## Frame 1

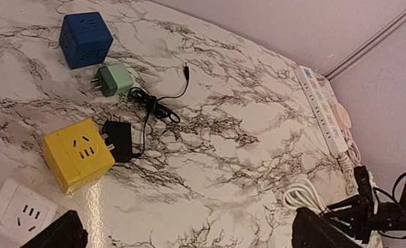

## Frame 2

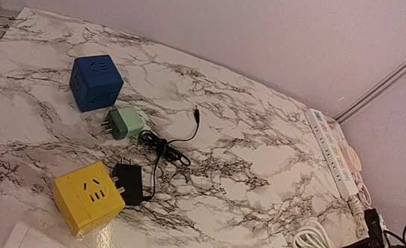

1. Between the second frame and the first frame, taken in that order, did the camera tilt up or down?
down
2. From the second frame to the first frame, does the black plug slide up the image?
yes
